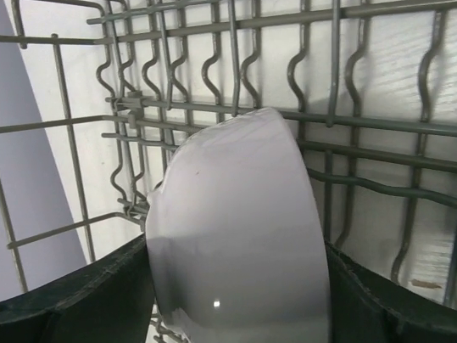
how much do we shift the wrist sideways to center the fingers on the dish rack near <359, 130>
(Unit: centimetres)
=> Right 5.5 cm
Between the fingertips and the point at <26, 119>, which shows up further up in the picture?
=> The point at <26, 119>
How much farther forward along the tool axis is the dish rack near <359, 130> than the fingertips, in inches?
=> About 1.8 in
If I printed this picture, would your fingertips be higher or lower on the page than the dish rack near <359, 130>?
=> Lower
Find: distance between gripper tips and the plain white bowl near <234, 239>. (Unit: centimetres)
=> About 4.6 cm
